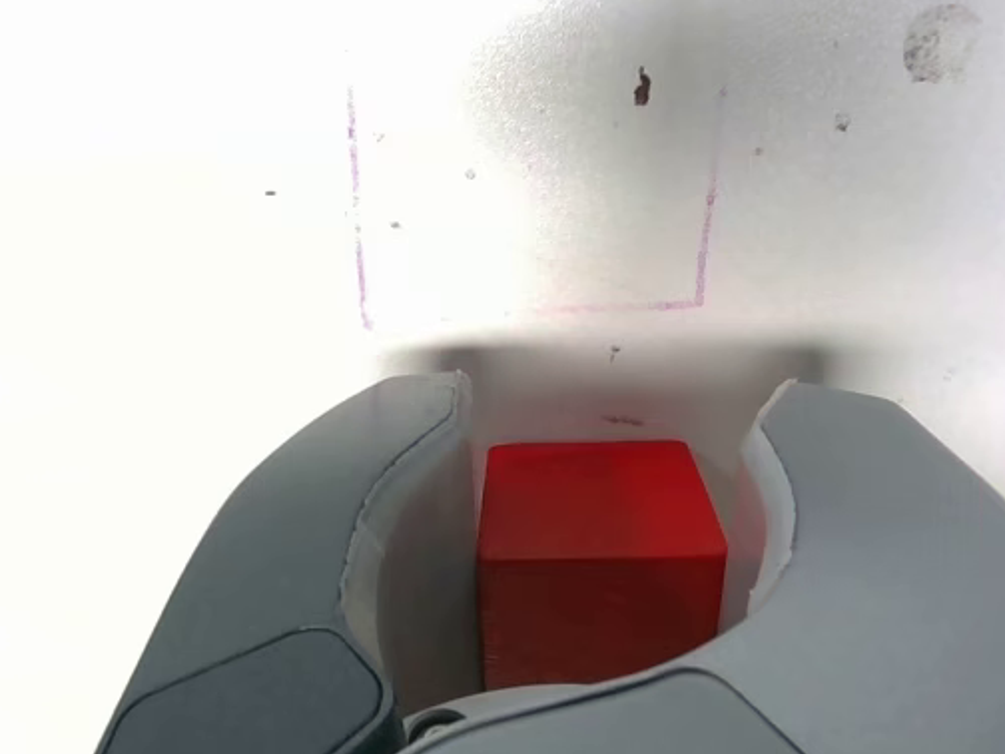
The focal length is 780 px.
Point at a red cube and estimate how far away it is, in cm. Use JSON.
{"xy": [599, 539], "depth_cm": 12.7}
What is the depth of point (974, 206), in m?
0.130
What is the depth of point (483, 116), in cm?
13.0
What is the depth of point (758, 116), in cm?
12.6
